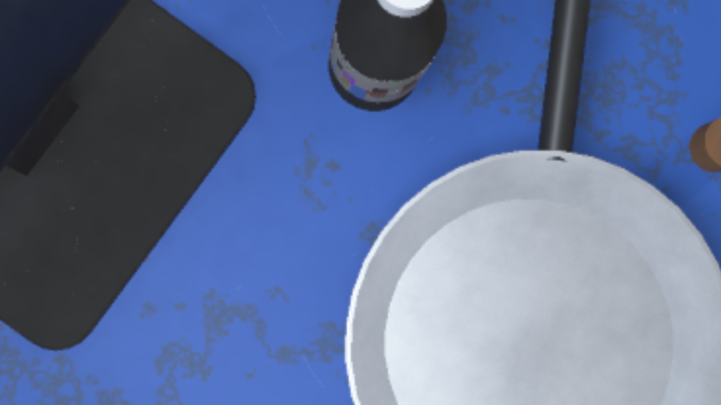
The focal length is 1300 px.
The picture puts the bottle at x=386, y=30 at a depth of 0.663 m.
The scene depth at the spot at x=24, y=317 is 0.808 m.
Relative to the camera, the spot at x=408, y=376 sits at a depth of 0.826 m.
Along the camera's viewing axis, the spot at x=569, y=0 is 0.792 m out.
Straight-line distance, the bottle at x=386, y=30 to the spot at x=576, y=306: 0.264 m.
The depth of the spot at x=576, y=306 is 0.835 m.
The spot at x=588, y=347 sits 0.834 m from the camera.
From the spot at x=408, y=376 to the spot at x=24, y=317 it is 0.244 m.
